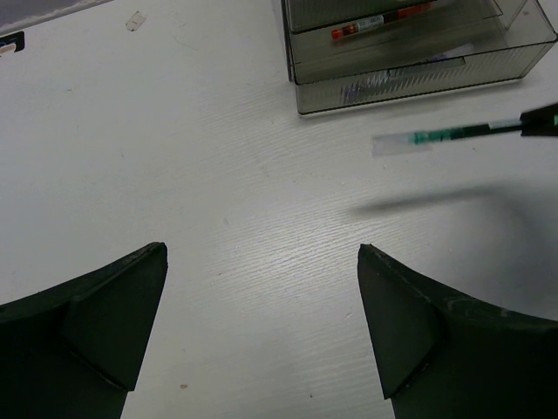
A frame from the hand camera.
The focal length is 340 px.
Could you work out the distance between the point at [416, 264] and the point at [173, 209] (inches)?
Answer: Looks like 9.5 in.
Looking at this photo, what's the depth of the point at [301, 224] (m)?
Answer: I'd say 0.332 m.
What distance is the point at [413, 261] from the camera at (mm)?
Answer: I'd estimate 309 mm.
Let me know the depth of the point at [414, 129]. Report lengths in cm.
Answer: I'd estimate 35.0 cm.
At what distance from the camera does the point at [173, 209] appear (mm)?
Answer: It's about 352 mm away.
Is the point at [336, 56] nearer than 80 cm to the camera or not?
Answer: yes
